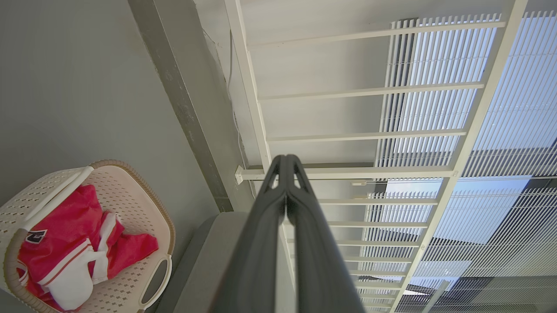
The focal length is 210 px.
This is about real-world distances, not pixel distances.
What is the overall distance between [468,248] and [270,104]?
5.359 ft

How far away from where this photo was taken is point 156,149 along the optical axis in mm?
636

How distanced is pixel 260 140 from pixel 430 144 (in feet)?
2.487

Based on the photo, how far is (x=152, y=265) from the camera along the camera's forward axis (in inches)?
17.80

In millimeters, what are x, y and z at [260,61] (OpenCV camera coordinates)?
(-78, -408, 969)

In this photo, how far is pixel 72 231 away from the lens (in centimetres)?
31.7

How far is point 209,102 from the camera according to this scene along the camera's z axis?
0.820 metres

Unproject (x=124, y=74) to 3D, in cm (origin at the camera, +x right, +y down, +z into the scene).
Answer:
(-39.1, -19.4, 53.2)

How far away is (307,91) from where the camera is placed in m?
1.027

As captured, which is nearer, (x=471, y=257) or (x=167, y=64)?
(x=167, y=64)

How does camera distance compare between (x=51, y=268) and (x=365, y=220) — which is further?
(x=365, y=220)

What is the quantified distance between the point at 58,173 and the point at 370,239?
1.443 metres

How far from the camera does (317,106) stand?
3.505ft

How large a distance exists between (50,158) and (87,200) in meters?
0.117

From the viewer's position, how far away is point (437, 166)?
3.095 ft

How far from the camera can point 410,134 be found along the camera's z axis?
32.57 inches

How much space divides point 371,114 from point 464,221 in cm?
93.5

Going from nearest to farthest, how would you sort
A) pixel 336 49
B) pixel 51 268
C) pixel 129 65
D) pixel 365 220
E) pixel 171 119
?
pixel 51 268
pixel 129 65
pixel 171 119
pixel 336 49
pixel 365 220

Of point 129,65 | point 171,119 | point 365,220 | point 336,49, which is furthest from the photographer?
point 365,220

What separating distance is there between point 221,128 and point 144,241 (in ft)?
1.757

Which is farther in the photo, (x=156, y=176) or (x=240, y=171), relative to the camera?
(x=240, y=171)

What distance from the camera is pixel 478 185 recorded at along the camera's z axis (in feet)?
3.588

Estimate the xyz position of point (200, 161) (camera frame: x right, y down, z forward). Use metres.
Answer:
(-0.305, 0.048, 0.846)
